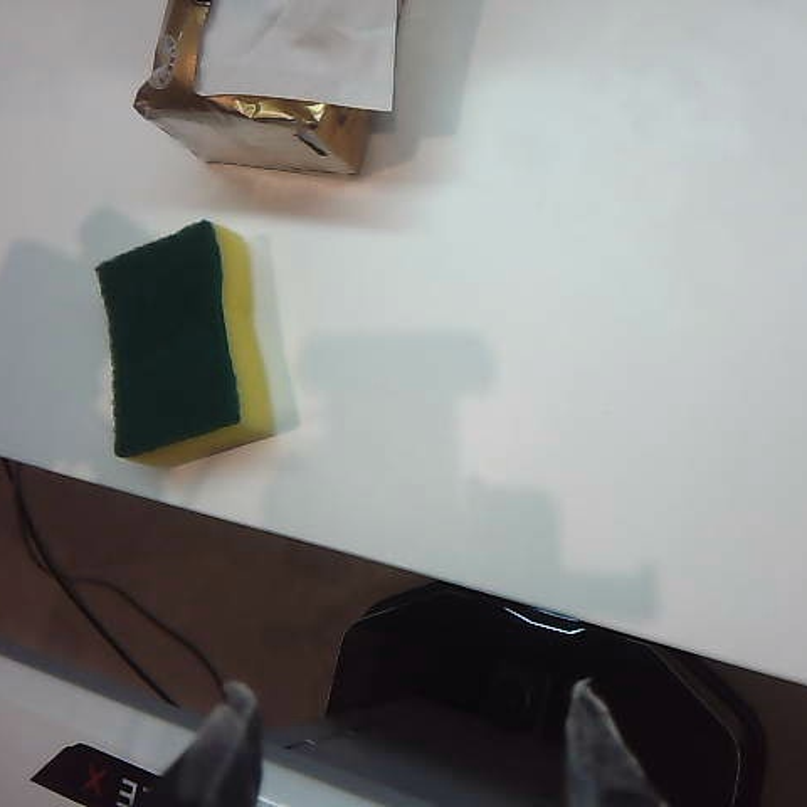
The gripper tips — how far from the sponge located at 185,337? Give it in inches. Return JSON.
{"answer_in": 12}
